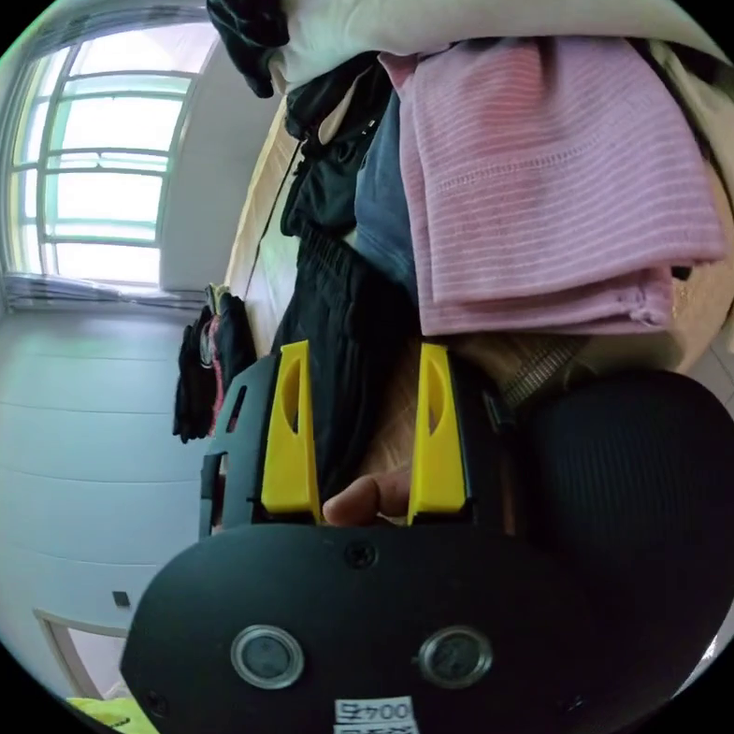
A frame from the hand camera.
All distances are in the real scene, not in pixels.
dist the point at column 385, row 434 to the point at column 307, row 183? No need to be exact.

41 centimeters

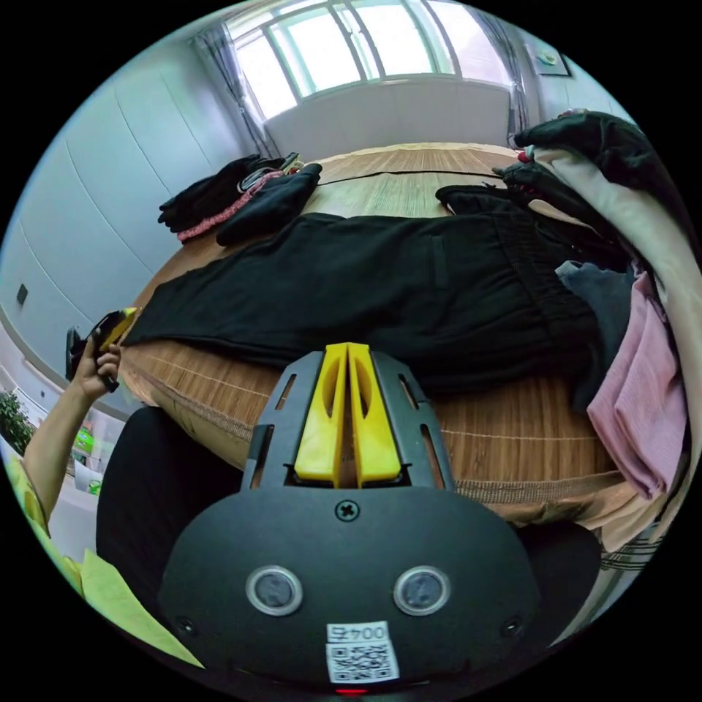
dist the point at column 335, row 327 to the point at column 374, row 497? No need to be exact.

16 centimeters

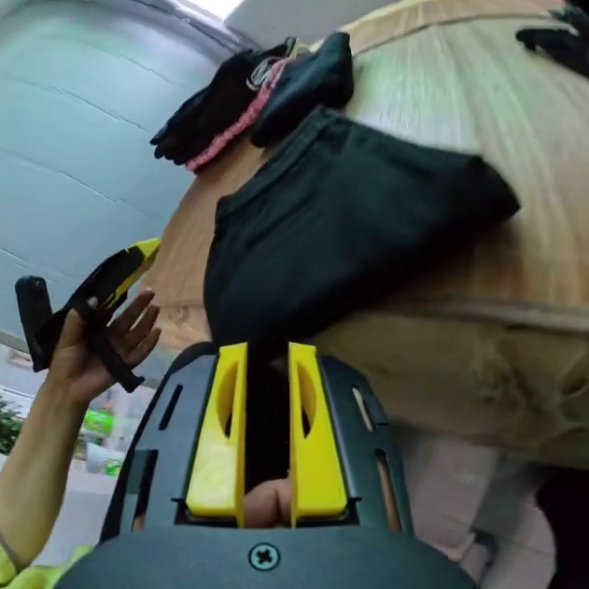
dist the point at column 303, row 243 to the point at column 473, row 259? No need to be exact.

15 centimeters

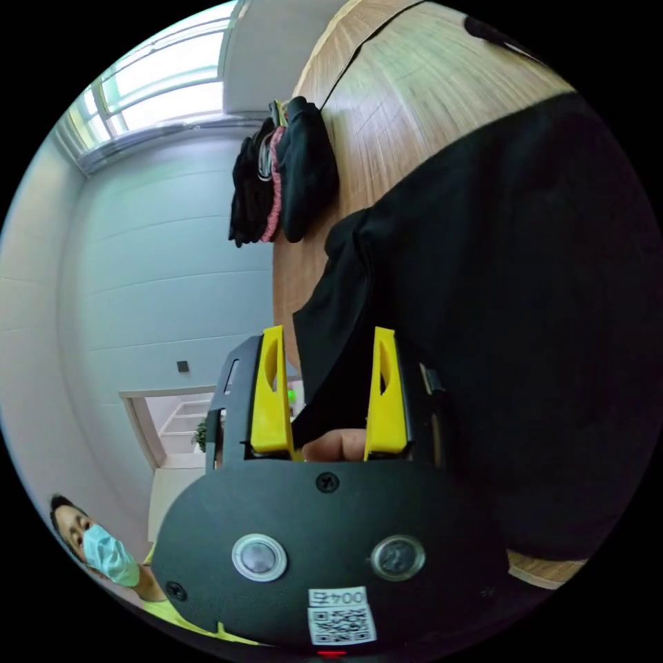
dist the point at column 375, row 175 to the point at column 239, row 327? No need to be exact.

163 centimeters

